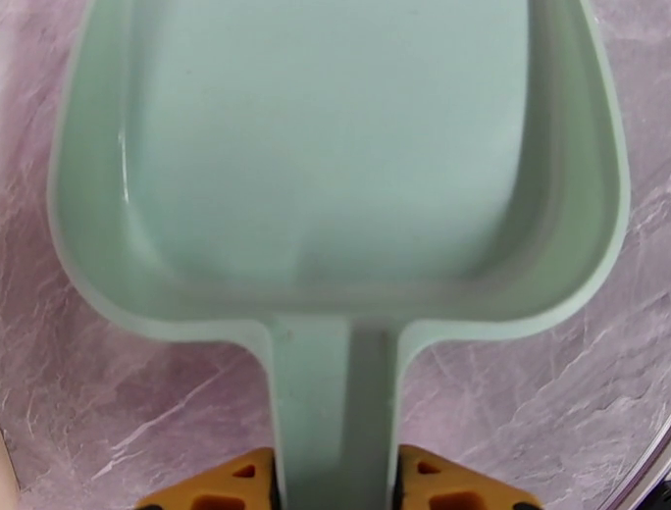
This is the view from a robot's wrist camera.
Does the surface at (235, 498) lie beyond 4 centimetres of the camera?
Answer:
Yes
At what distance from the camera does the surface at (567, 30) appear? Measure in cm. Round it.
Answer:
Approx. 9 centimetres
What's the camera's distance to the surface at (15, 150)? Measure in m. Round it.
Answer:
Approx. 0.12 metres
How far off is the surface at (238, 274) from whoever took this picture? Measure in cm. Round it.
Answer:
Approx. 11 centimetres
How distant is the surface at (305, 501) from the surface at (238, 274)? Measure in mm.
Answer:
Approx. 63 millimetres
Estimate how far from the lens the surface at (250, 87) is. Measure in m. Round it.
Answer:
Approx. 0.11 metres
